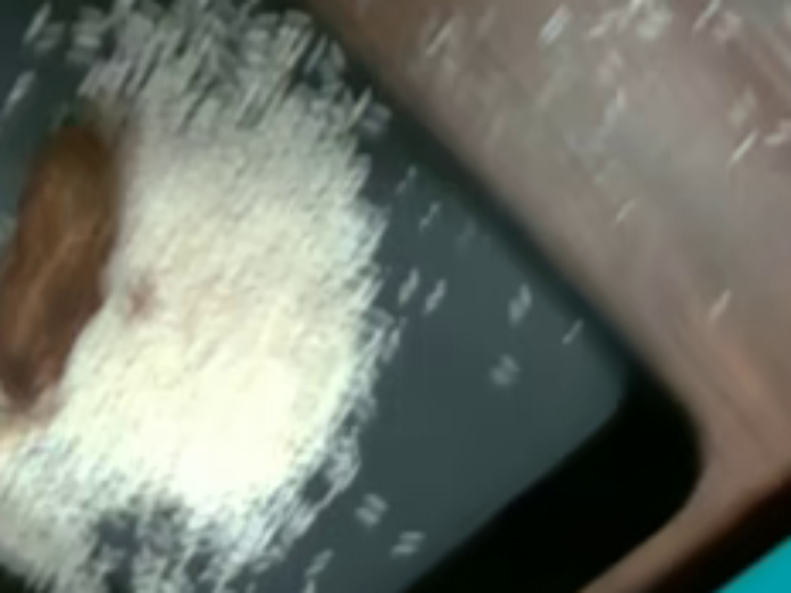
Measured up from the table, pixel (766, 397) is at 0.000 m.
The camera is 0.282 m above the table.
